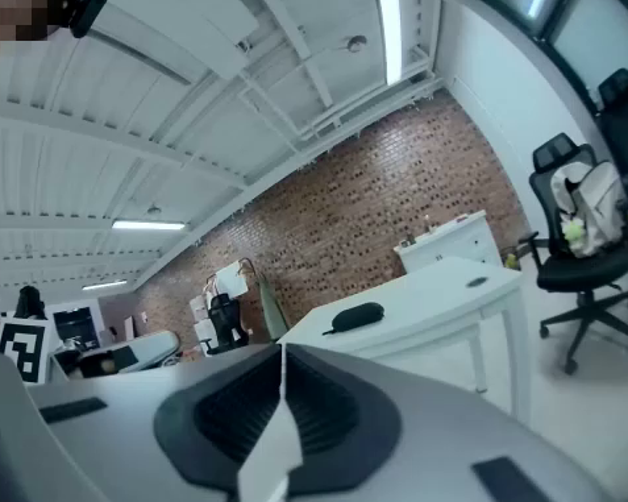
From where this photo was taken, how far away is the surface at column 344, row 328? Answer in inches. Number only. 24.6
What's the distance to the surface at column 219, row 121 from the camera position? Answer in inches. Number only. 72.8
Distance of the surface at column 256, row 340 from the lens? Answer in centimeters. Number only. 317.0
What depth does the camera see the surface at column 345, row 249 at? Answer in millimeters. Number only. 2702
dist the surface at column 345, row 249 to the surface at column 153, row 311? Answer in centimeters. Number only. 552.5
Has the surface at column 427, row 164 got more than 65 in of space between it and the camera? Yes
